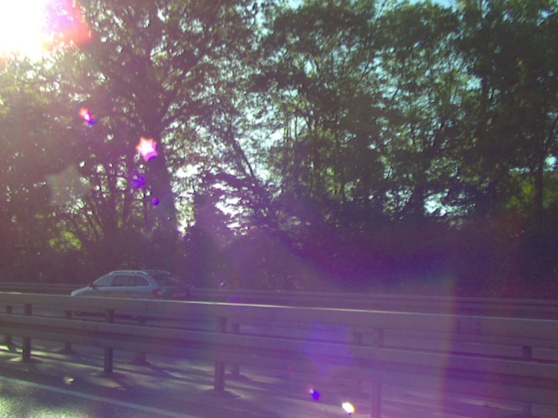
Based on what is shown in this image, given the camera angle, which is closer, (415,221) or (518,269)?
(518,269)

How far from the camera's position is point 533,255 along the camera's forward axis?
21366 millimetres

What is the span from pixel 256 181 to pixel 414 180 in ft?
21.7

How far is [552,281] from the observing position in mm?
20812

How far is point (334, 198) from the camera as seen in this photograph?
26.9 meters

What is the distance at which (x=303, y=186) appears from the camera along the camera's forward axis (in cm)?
3035

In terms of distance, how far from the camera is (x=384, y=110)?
27.0 metres

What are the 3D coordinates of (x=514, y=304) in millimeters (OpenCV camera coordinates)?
(6418, 2592, 19297)

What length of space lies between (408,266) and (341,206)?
18.3ft

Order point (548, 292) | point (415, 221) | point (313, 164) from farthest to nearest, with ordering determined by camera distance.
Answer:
point (313, 164)
point (415, 221)
point (548, 292)

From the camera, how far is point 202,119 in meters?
30.6

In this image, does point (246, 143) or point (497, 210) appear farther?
point (246, 143)

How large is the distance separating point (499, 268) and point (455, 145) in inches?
159

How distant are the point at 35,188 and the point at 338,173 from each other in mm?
16312

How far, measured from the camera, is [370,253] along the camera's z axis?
24.5m

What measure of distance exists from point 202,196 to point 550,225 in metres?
12.8

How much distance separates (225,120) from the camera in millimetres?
33237

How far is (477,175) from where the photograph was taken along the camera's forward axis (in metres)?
24.6

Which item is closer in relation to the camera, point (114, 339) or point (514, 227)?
point (114, 339)

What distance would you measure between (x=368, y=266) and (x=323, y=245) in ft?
6.92

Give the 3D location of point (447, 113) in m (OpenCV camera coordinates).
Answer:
(6.20, -3.42, 26.29)

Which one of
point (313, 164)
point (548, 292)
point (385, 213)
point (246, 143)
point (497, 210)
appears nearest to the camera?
point (548, 292)

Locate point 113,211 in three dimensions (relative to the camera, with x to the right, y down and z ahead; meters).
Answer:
(-10.57, 0.15, 41.90)
